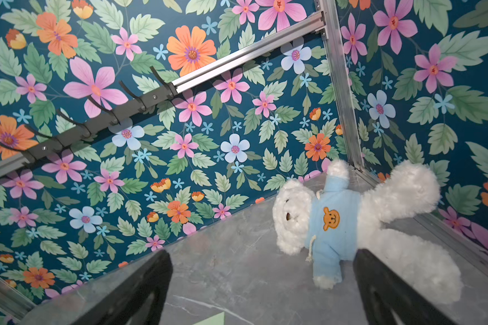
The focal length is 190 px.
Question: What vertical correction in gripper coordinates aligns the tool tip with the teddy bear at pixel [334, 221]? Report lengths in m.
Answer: 0.170 m down

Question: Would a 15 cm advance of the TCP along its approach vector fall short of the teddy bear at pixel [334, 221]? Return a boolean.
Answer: True

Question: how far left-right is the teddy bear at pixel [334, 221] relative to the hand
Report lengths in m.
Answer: 0.137 m to the right

